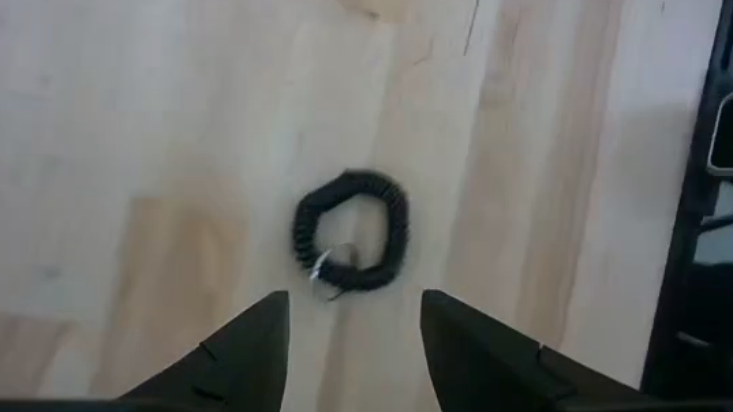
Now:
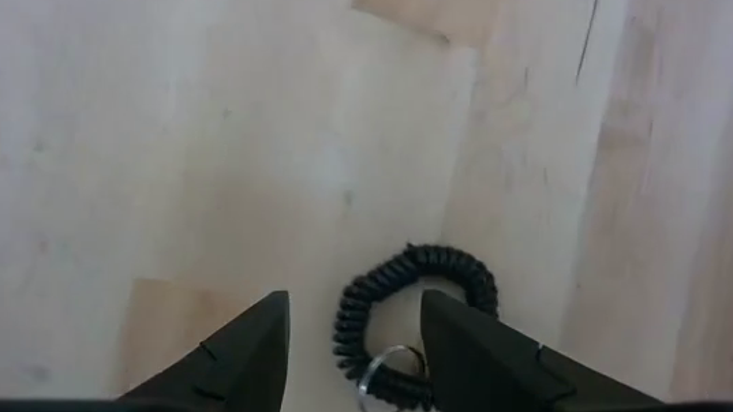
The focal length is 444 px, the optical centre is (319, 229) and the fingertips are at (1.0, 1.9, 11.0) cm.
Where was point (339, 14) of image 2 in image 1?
out of view
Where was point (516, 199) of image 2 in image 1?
[422, 137]
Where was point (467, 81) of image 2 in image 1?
[388, 48]
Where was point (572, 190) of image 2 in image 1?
[461, 133]
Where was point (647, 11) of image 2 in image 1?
[514, 5]
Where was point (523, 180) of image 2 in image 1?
[426, 124]
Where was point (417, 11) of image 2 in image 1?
out of view
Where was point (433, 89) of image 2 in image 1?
[363, 53]
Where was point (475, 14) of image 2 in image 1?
out of view
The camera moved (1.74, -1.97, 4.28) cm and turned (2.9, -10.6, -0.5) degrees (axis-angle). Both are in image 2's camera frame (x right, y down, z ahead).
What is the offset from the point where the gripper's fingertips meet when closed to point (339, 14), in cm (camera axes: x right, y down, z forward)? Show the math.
In image 1: out of view, so can't triangulate
Depth ≈ 13.3 cm
Right of the camera = (x - centre x) · depth / focal length = (339 - 319) · 13.3 / 444 = 0.6 cm
Down from the camera = (y - centre y) · depth / focal length = (14 - 229) · 13.3 / 444 = -6.4 cm
From the fingertips = (right, down, depth) - fingertips = (0.6, -6.4, 13.3) - (1.0, 1.9, 11.0) = (-0.4, -8.3, 2.3) cm
Between the fingers? no
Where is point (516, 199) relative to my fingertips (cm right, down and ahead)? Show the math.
In image 1: (422, 137)
Lens distortion: small
With the camera's turn undone = (422, 137) rotated by (-2.9, 10.6, 0.5) degrees = (513, 157)
Parallax in y = 157 - 199 = -42 px
Pixels from centre = 157 - 229 = -72 px
Depth = (focal length · move down - pixels from centre · move ahead) / parallax = (444 · (-1.97) - (-72) · 4.28) / (-42) = (-874.68 - (-308.16)) / (-42) = -566.52 / (-42) = 13.5 cm
Right of the camera = (x - centre x) · depth / focal length = (516 - 319) · 13.5 / 444 = 6.0 cm
Down from the camera = (y - centre y) · depth / focal length = (199 - 229) · 13.5 / 444 = -0.9 cm
From the fingertips = (right, down, depth) - fingertips = (6.0, -0.9, 13.5) - (1.0, 1.9, 11.0) = (5.0, -2.8, 2.5) cm
Between the fingers? no
